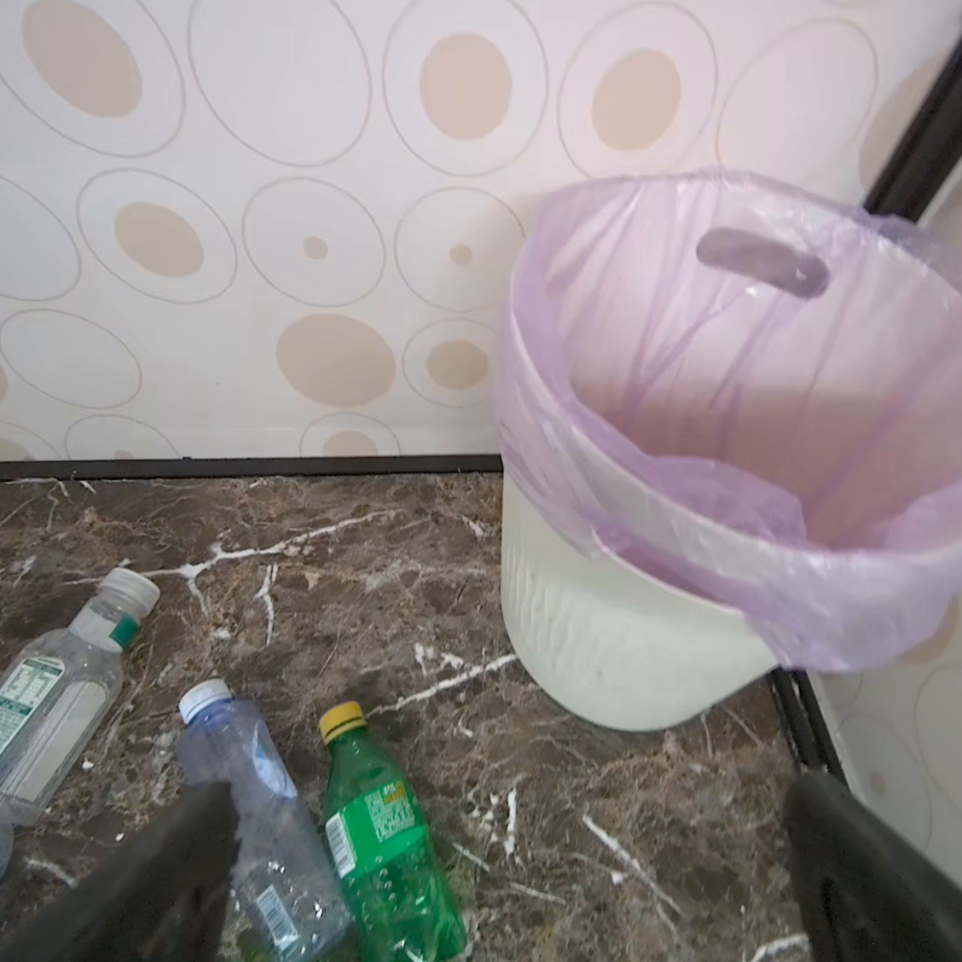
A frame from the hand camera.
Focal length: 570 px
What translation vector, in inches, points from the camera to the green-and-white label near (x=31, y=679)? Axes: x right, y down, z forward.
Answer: -12.7, 4.9, 15.2
